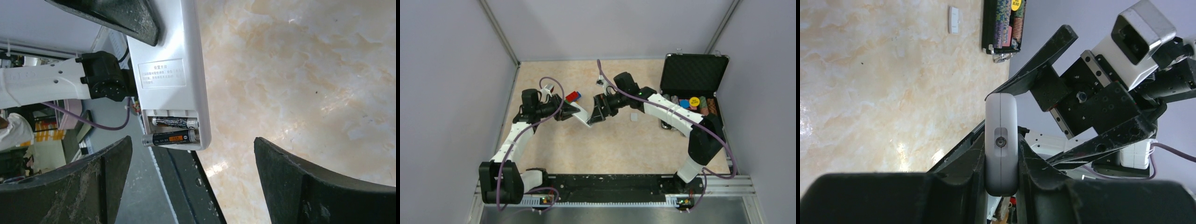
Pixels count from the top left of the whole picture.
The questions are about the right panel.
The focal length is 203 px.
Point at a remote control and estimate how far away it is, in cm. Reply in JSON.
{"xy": [1002, 116], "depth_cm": 10.2}
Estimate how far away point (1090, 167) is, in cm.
54.1
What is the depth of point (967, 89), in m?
0.523
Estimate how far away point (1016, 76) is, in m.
0.233
